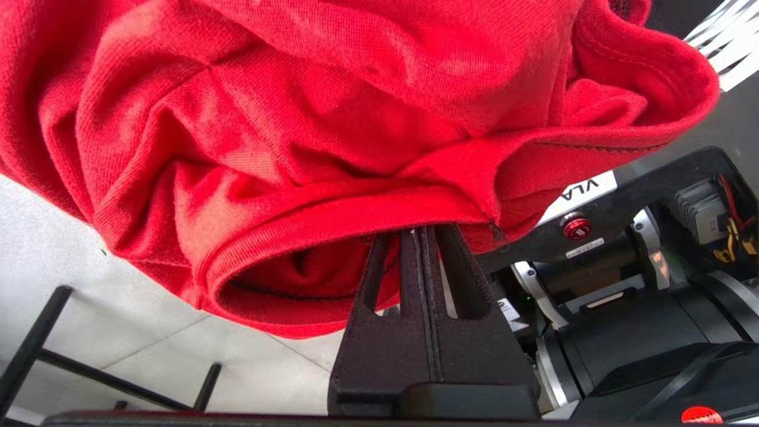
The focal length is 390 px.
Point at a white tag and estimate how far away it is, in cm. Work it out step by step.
Location: (596, 242)
Endpoints: (566, 256), (603, 240)
Apparent span = √((603 − 566)² + (256 − 240)²) = 40 px
Real span ≈ 4.0 cm
Distance = focal length × real span ÷ apparent span = 390 × 4.0 ÷ 40 = 39.0 cm
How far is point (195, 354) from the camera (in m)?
0.951
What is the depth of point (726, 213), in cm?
45.1
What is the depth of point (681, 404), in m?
0.244
